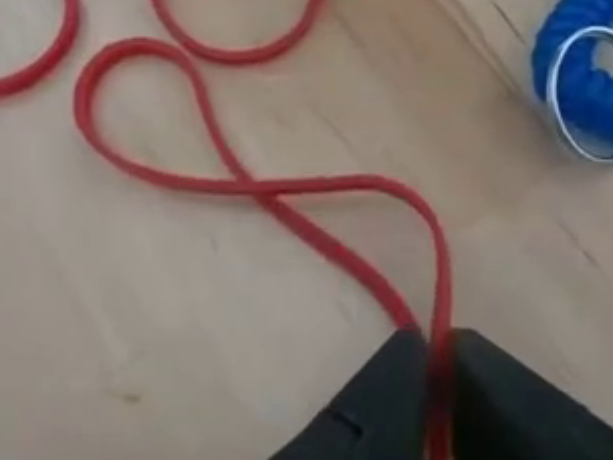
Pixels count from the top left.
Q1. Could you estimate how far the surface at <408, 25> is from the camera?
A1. 13.0 cm

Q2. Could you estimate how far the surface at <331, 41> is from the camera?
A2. 13.1 cm

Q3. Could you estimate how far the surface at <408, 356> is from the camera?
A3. 9.0 cm

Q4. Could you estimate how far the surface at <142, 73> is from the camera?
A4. 13.5 cm

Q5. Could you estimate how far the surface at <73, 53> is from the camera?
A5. 13.9 cm

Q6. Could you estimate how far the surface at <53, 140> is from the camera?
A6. 13.3 cm

